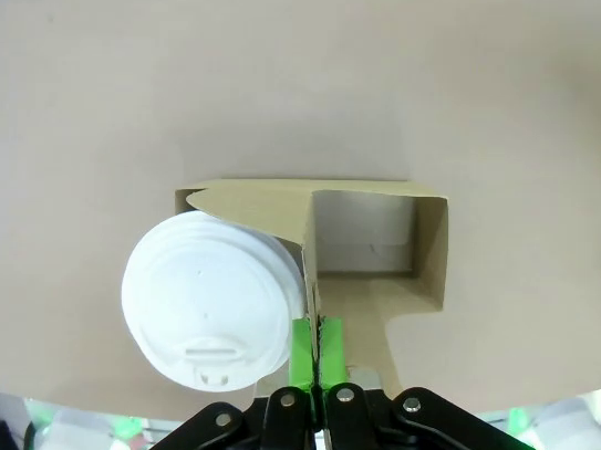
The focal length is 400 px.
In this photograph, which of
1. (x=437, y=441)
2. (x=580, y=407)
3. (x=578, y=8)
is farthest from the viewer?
(x=580, y=407)

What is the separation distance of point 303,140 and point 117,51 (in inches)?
7.71

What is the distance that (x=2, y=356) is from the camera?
38.0 centimetres

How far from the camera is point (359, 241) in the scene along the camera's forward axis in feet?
1.161

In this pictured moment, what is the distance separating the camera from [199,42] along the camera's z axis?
12.79 inches

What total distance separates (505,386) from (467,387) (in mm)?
50

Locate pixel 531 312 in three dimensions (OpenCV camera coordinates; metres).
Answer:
(0.245, 0.091, 0.370)

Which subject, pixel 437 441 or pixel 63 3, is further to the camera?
pixel 63 3

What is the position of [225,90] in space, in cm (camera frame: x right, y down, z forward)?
(-6.6, -11.8, 33.3)

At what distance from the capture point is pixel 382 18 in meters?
0.321

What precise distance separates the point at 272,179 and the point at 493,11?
0.879 ft

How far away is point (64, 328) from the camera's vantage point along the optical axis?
0.372m

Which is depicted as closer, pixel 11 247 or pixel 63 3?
pixel 63 3

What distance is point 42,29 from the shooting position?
0.317 meters

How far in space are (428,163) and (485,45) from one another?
0.129m

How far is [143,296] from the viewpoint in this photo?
17.7cm

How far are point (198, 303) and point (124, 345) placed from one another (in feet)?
0.852

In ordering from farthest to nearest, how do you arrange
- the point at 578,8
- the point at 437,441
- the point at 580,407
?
1. the point at 580,407
2. the point at 578,8
3. the point at 437,441

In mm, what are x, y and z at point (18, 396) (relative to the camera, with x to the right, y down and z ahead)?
(-363, 215, 390)

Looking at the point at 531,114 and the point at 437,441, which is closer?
the point at 437,441

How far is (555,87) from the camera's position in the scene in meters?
0.329

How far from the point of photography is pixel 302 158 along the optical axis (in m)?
0.344

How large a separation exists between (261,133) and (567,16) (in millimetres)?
343
